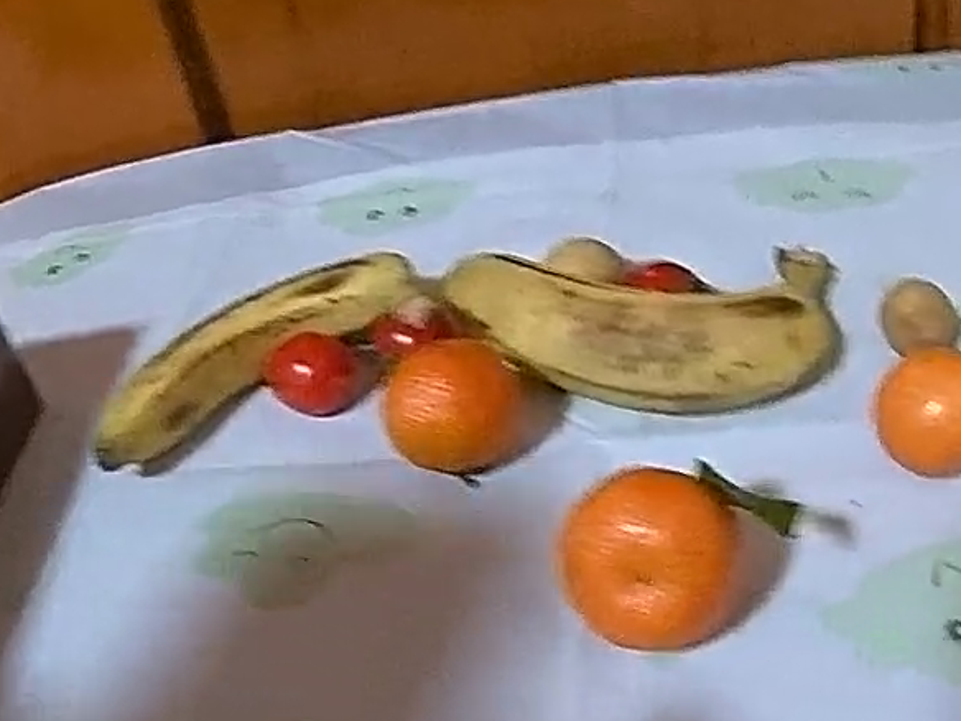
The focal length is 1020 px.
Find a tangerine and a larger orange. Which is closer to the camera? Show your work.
Tangerine: pixel (458, 397), depth ≈ 27.4 cm
Larger orange: pixel (649, 545), depth ≈ 21.8 cm
Comparison: 21.8 < 27.4
Closer: larger orange
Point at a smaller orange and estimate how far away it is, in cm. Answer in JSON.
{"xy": [951, 412], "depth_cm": 25.2}
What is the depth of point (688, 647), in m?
0.24
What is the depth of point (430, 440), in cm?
27.6
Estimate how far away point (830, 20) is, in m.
0.47
